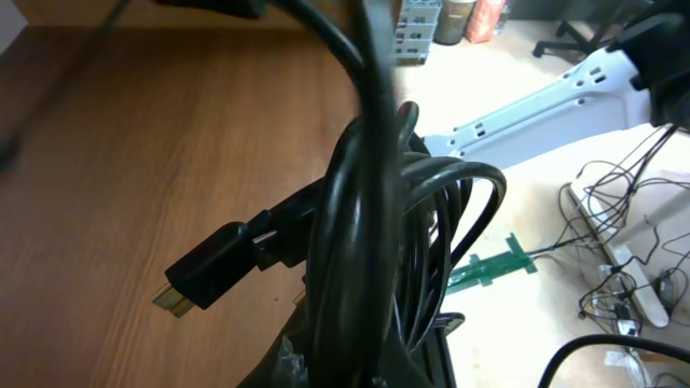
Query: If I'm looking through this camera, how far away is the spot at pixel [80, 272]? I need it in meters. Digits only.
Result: 0.472
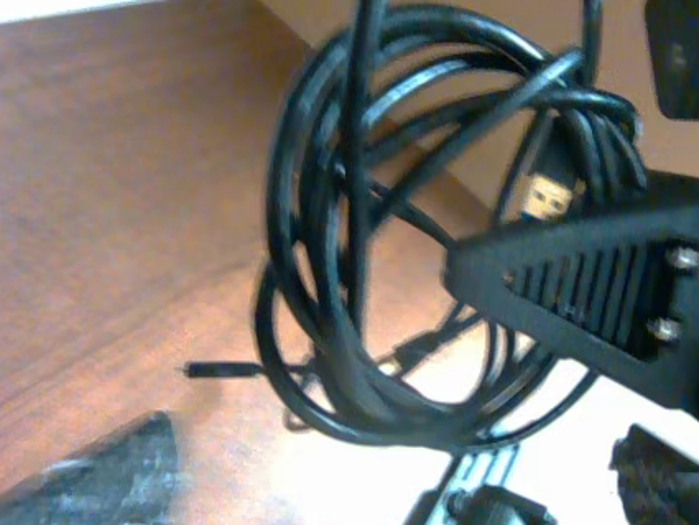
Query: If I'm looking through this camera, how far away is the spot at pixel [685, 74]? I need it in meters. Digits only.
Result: 0.156
